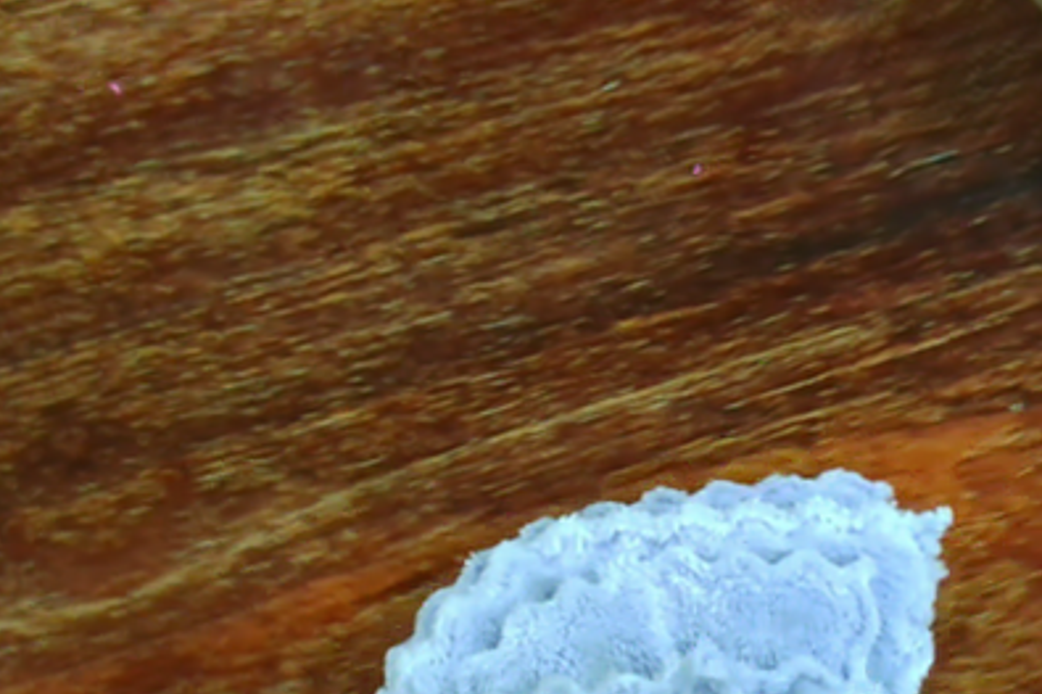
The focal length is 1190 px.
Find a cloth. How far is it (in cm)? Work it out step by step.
Pixel: (681, 631)
Edges: (417, 625), (933, 656)
Span in pixels = √((933 - 417)² + (656 - 625)²) = 517 px
Physical span ≈ 8.7 cm
Depth = focal length × physical span / span in pixels = 1190 × 8.7 / 517 = 20.0 cm
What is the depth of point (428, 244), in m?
0.284
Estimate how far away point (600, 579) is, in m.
0.197
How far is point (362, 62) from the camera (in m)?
0.283
